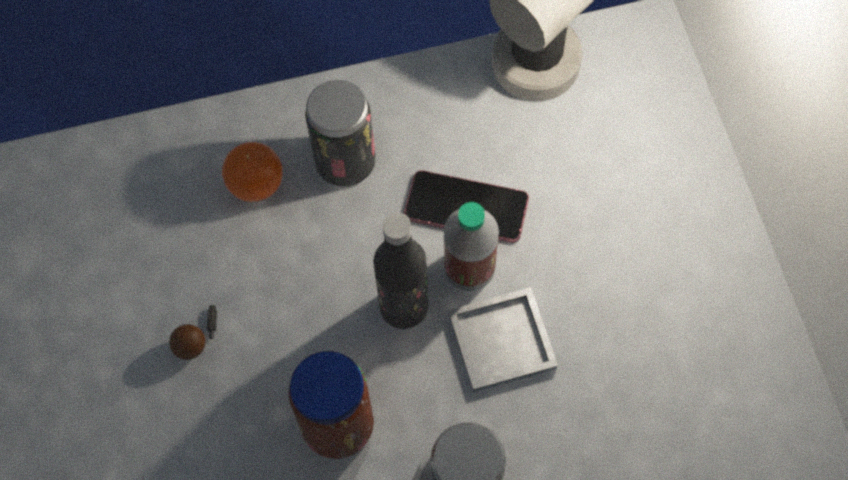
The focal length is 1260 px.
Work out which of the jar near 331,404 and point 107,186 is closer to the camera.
the jar near 331,404
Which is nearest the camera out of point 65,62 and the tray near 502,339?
the tray near 502,339
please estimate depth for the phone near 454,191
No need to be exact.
~5 feet
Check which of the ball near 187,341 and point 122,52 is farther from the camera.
point 122,52
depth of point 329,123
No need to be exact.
~5 feet
